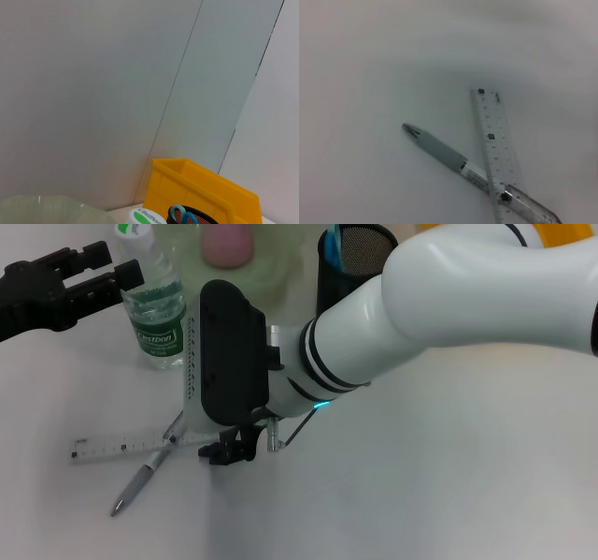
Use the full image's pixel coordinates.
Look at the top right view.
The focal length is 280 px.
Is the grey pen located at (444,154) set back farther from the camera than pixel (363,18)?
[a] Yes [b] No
b
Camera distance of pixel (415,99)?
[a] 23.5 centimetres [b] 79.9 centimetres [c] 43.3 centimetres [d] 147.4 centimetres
a
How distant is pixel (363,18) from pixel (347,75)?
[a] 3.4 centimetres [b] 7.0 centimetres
b
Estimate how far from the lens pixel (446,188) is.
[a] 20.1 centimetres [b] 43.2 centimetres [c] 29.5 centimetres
a
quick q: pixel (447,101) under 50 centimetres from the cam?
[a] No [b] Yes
b
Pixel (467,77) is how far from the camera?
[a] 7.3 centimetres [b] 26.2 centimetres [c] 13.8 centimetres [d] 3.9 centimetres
b
